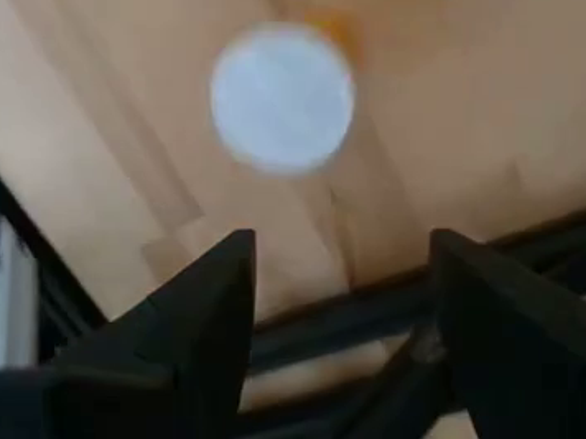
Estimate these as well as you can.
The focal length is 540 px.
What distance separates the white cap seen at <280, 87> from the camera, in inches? Roughly 5.8 inches
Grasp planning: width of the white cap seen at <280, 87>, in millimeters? Roughly 40 millimeters
